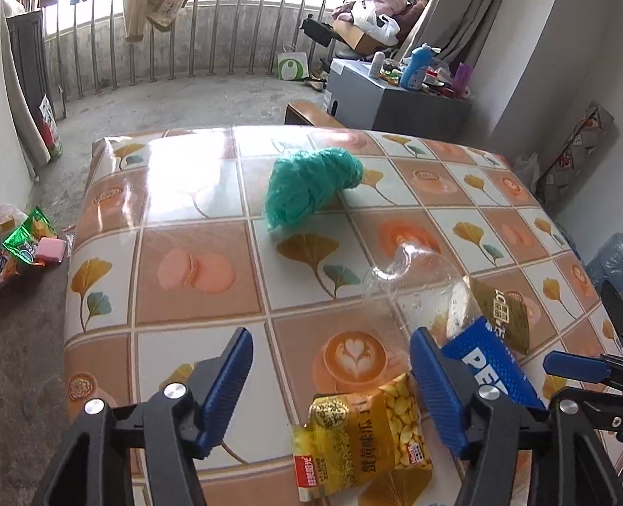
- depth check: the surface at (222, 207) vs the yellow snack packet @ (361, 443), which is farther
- The surface at (222, 207)
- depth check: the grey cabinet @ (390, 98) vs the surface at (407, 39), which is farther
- The surface at (407, 39)
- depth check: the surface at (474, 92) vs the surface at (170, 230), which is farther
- The surface at (474, 92)
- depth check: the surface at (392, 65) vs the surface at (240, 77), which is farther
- The surface at (240, 77)
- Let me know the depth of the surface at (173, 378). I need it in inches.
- About 6.2in
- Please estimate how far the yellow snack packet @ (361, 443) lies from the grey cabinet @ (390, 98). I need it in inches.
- About 40.3in
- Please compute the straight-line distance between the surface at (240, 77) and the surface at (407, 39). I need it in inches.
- About 46.6in
